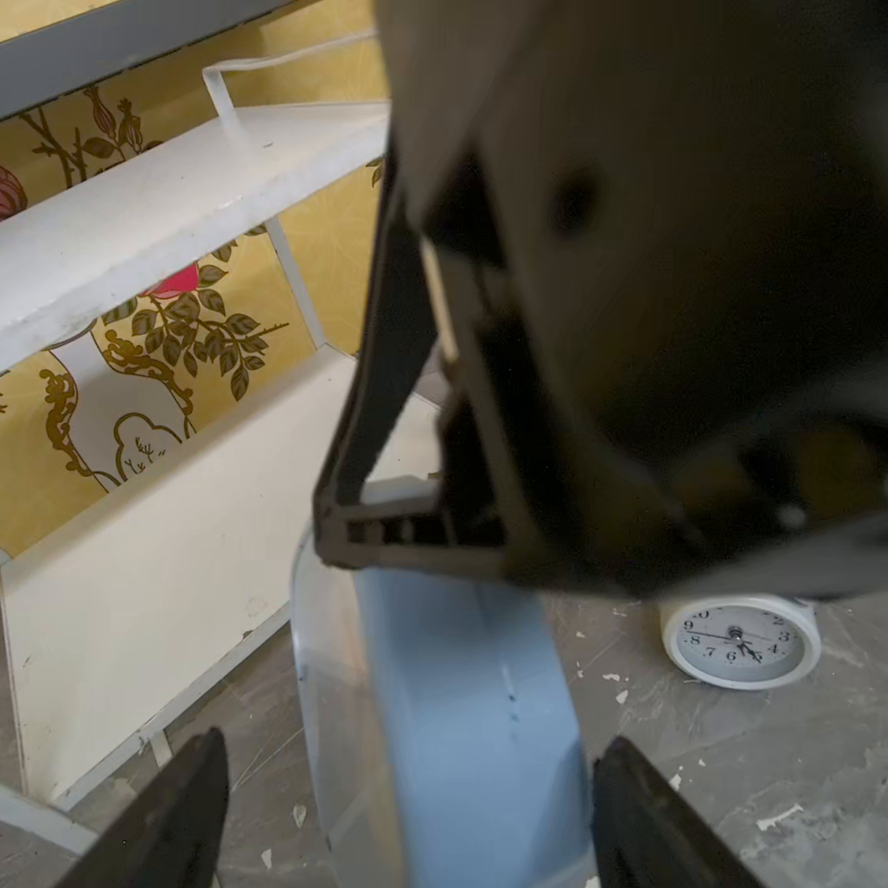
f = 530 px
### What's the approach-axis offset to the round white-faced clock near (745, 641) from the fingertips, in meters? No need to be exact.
0.18 m

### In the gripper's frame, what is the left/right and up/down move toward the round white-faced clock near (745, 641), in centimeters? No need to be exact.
21 cm right and 15 cm down

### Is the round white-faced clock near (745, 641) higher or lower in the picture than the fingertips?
higher

